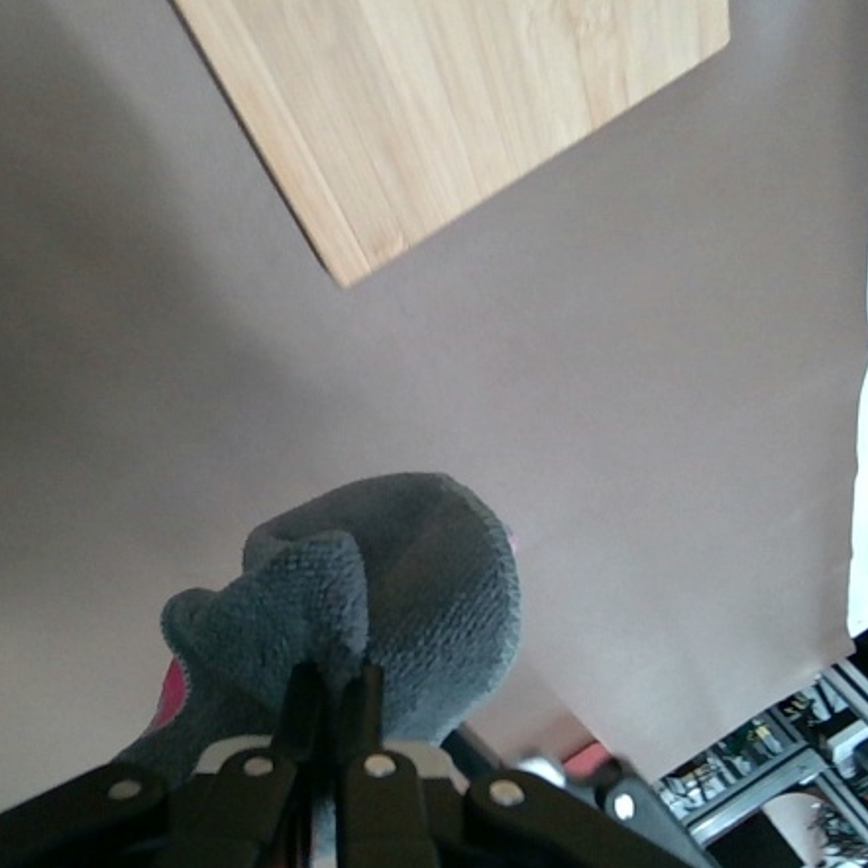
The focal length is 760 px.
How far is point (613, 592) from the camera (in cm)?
71.6
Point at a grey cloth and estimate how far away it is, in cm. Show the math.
Position in the image: (389, 570)
Edges: (172, 648), (517, 591)
Size in the image = √((517 − 172)² + (648 − 591)²) = 350 px
Real size ≈ 7.6 cm
Distance = focal length × real size / size in the image = 760 × 7.6 / 350 = 16.5 cm
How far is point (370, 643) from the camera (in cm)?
16.2
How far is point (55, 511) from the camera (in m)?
0.412
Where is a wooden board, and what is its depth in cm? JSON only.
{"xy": [393, 93], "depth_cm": 33.6}
